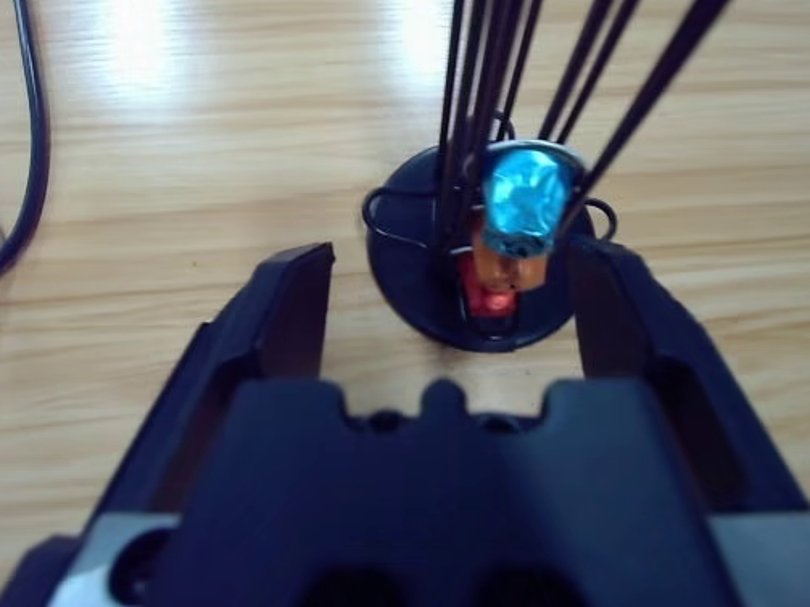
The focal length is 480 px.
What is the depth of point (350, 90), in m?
0.260
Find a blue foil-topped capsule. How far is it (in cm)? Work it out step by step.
Location: (530, 174)
Opposite edges: (507, 254), (539, 143)
Apparent size = √((539 − 507)² + (254 − 143)²) = 116 px
Real size ≈ 3.2 cm
Distance = focal length × real size ÷ apparent size = 480 × 3.2 ÷ 116 = 13.2 cm
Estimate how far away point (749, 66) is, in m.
0.294
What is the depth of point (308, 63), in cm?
26.4
